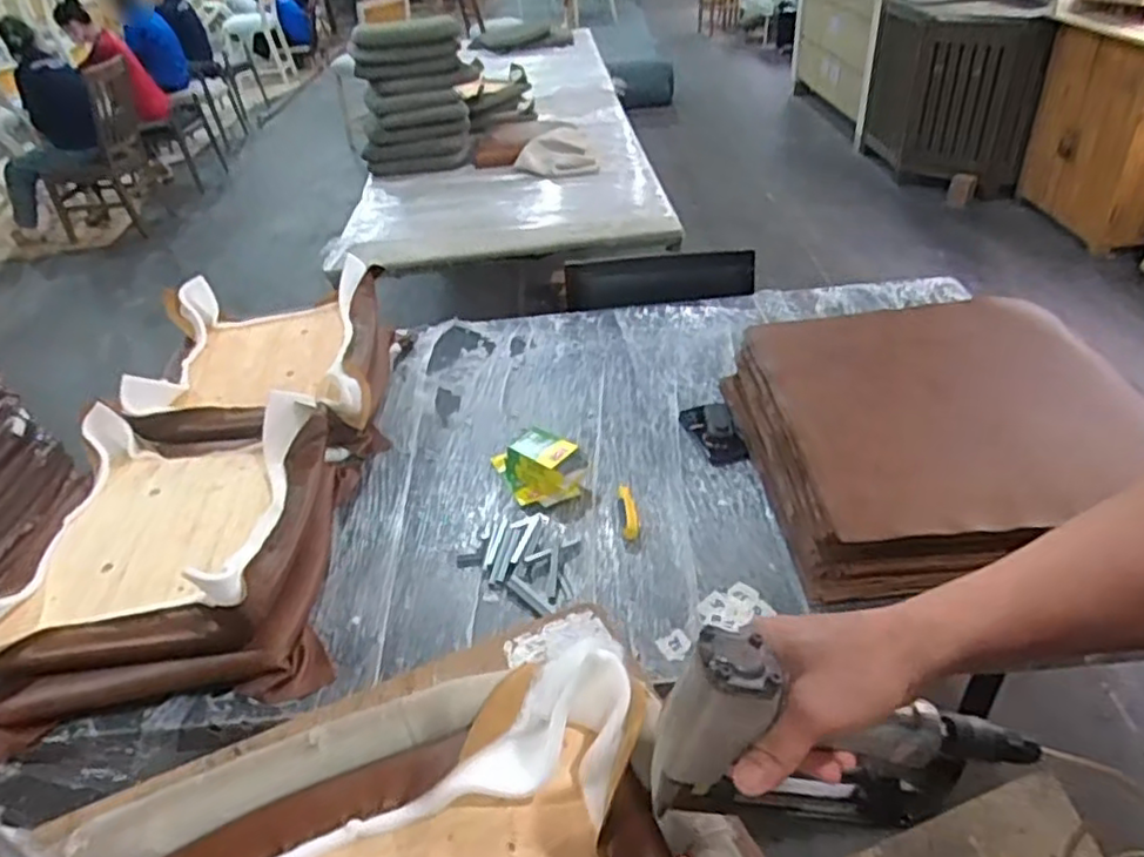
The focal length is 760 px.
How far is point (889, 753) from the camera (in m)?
0.45
